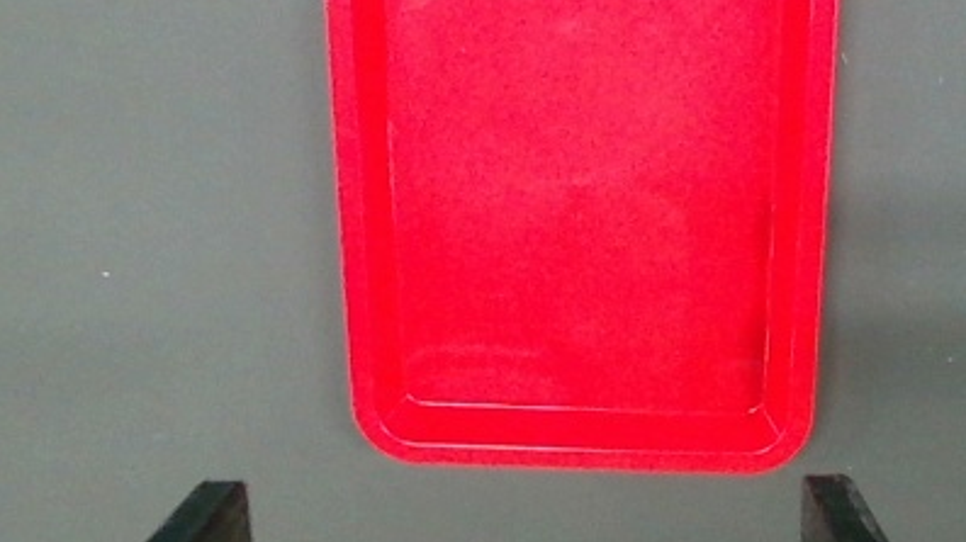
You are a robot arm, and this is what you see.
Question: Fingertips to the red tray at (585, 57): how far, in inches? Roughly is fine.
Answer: 15

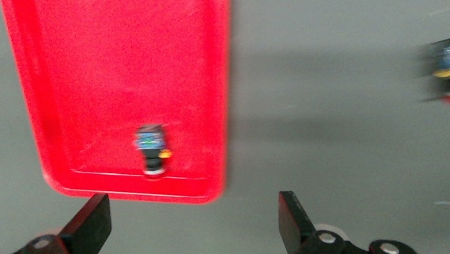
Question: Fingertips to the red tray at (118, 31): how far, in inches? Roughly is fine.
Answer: 10

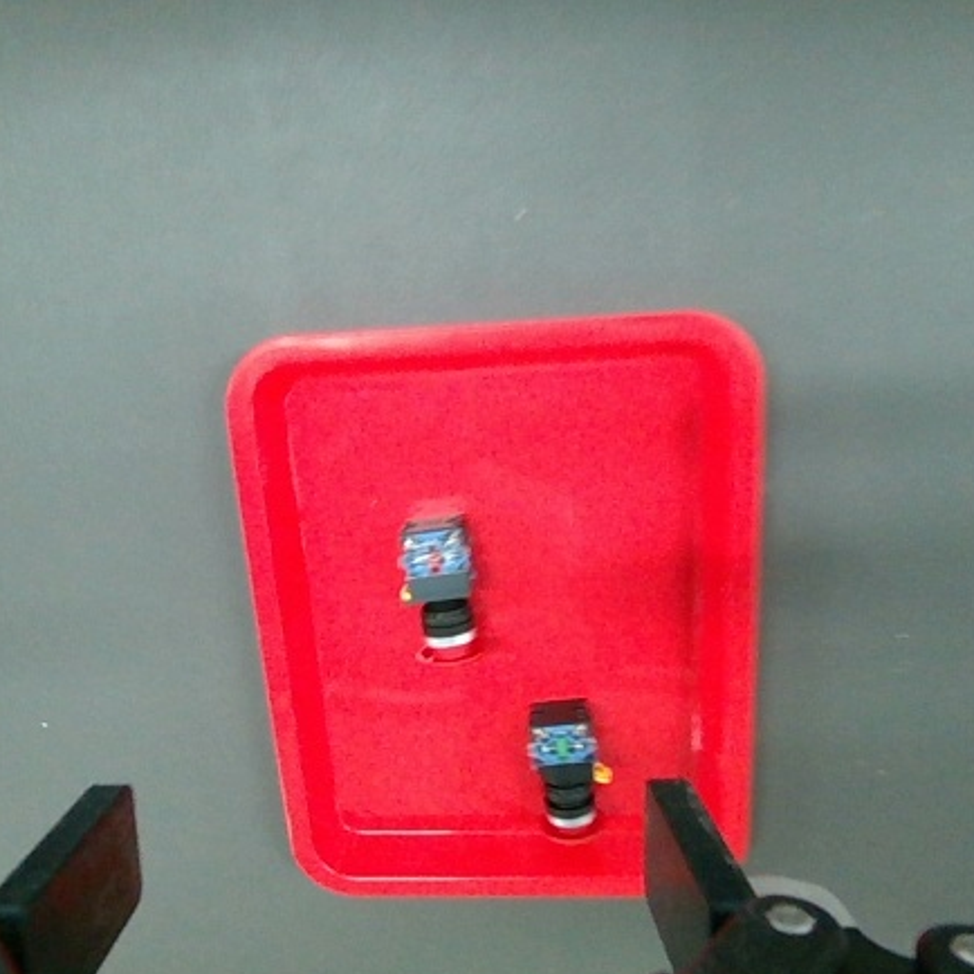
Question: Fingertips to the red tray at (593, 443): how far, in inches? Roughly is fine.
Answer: 12

